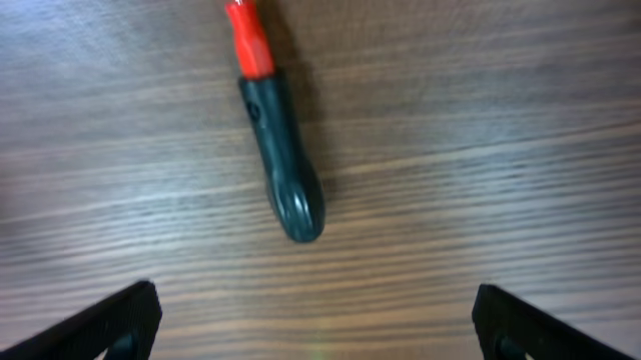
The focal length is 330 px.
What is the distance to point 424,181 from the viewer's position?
5.79 inches

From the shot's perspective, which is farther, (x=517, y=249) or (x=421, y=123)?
(x=517, y=249)

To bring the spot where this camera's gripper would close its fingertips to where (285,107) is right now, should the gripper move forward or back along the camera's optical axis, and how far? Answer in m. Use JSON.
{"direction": "forward", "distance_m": 0.020}

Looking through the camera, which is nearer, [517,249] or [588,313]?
[517,249]

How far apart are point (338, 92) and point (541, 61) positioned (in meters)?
0.075

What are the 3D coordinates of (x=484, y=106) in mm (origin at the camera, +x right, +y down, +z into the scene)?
(66, -29, 127)

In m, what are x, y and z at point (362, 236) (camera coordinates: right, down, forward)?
(0.023, 0.029, 0.166)

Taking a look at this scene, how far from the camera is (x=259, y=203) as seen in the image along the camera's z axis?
15.6 cm

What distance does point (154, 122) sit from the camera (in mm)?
135

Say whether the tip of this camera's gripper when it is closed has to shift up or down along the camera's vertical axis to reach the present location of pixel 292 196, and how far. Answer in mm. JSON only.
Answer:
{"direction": "up", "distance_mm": 28}

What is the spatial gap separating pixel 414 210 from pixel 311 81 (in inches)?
3.10

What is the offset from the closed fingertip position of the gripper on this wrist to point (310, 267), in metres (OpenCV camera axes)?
(-0.003, 0.014, 0.085)

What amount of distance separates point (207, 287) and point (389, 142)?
13.5 centimetres

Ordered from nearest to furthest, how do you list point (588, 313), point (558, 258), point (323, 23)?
1. point (323, 23)
2. point (558, 258)
3. point (588, 313)

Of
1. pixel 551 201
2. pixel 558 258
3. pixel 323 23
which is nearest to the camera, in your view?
pixel 323 23

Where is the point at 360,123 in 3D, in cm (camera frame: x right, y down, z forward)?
(1.7, -2.3, 13.2)

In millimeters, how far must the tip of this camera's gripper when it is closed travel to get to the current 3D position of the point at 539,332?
54

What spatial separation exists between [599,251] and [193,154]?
8.28 inches

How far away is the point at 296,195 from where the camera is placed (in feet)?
0.422

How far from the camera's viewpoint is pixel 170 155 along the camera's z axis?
0.143m

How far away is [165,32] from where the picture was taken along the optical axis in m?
0.115

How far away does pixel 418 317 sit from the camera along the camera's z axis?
202 millimetres

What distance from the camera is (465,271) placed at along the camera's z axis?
0.179m

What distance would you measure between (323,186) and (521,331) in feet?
0.307

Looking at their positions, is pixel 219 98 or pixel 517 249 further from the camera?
pixel 517 249

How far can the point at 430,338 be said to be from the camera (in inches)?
8.41

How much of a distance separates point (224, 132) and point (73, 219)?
99mm
